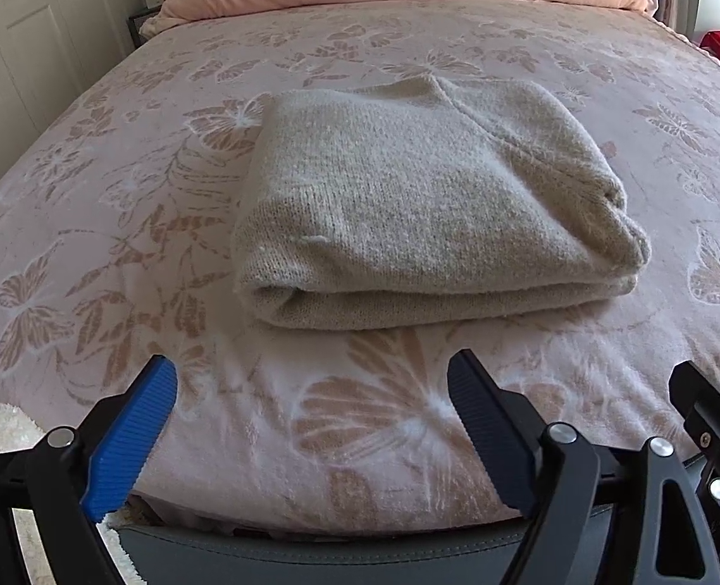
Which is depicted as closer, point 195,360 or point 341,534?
point 341,534

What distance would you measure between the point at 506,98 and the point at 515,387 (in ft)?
0.772

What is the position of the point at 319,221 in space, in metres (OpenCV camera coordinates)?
(-0.019, -0.035, 0.186)

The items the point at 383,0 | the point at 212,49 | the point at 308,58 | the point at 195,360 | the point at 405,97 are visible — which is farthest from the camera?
the point at 383,0

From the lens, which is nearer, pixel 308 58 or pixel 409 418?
pixel 409 418

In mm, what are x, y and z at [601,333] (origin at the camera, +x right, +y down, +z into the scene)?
(156, 30, 216)

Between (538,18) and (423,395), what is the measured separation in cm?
96.6

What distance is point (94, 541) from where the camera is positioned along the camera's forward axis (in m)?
0.043

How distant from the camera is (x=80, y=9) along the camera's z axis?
37.95 inches

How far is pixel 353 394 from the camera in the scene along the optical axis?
0.206 metres

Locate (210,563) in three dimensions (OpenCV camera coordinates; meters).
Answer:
(-0.078, 0.159, 0.172)

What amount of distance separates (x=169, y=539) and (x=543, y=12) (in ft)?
3.963

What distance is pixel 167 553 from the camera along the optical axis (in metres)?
0.170

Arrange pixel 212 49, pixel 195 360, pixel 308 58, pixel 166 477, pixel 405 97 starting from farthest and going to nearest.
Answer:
pixel 212 49 → pixel 308 58 → pixel 405 97 → pixel 195 360 → pixel 166 477

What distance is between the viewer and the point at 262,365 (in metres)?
0.214

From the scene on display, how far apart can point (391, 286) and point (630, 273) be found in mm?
145

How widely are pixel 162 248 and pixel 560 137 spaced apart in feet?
1.004

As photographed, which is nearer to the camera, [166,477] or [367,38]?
[166,477]

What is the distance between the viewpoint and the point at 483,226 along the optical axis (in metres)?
0.193

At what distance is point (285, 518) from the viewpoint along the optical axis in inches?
7.31

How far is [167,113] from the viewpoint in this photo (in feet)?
1.400

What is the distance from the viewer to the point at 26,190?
1.116ft

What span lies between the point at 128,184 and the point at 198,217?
0.115 m
